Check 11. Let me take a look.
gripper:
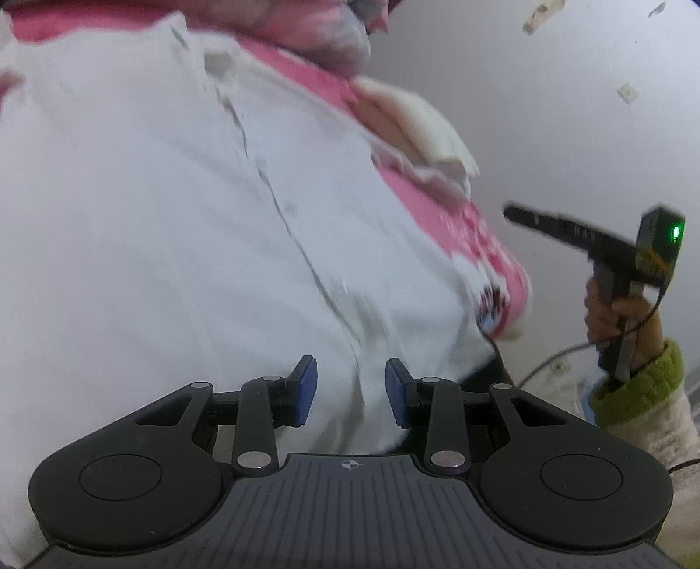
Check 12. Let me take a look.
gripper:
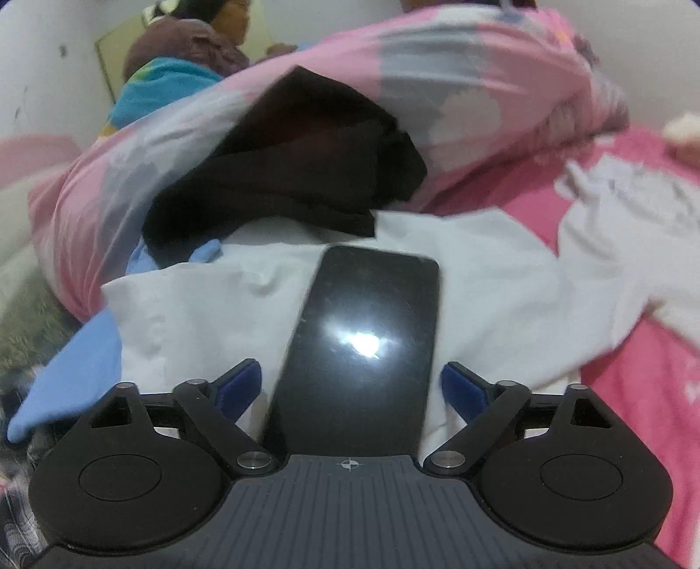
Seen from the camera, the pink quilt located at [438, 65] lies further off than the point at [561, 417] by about 0.255 m.
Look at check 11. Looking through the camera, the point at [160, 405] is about 0.082 m away.
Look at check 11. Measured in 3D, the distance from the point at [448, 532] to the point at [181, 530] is 0.047 m.
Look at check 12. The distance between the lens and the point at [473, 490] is 0.053 m.
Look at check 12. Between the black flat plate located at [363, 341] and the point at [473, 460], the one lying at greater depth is the black flat plate located at [363, 341].
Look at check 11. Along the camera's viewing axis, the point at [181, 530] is 0.040 m out.
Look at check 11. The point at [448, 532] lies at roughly 0.043 m from the camera.
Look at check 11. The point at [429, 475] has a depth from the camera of 0.060 m.
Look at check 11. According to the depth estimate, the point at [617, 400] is 0.244 m from the camera.
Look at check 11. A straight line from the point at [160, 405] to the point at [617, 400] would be 0.380 m long.
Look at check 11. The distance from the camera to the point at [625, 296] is 0.231 m.
